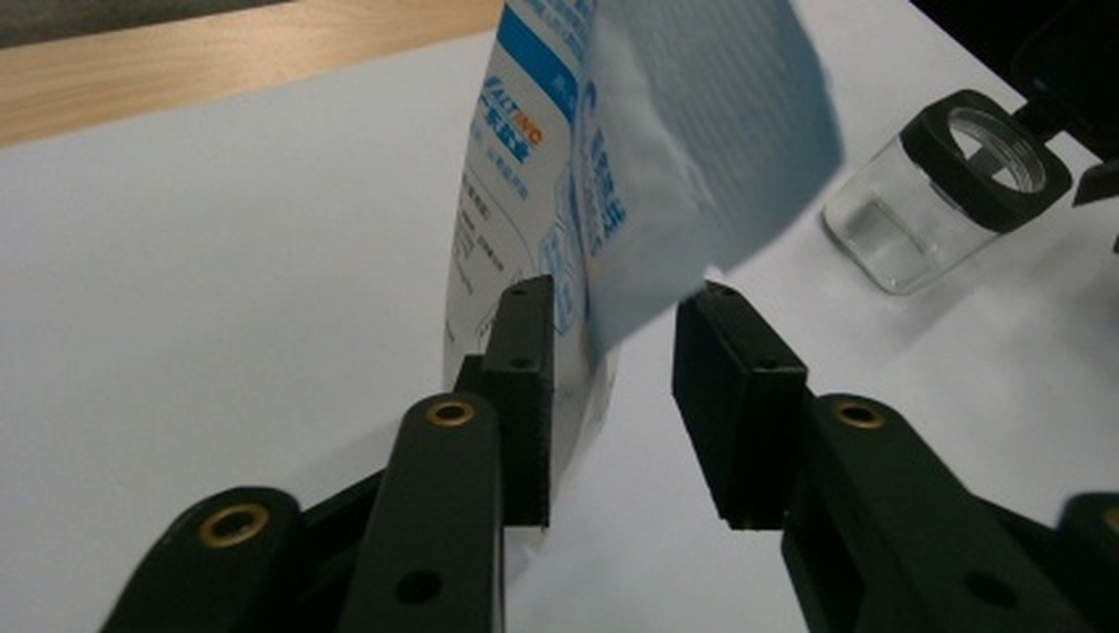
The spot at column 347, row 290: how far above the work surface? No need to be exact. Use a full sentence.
Relative to the work surface, the height of the spot at column 347, row 290 is 0 centimetres.
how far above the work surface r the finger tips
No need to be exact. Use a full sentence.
The tool tip's height over the work surface is 13 centimetres.
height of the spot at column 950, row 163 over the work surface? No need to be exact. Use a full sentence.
Measured up from the work surface, the spot at column 950, row 163 is at 8 centimetres.
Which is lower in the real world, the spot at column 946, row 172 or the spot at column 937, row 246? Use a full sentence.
Of the spot at column 946, row 172 and the spot at column 937, row 246, the spot at column 937, row 246 is lower.
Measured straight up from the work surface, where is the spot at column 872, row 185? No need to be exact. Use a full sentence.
The spot at column 872, row 185 is 4 centimetres above the work surface.
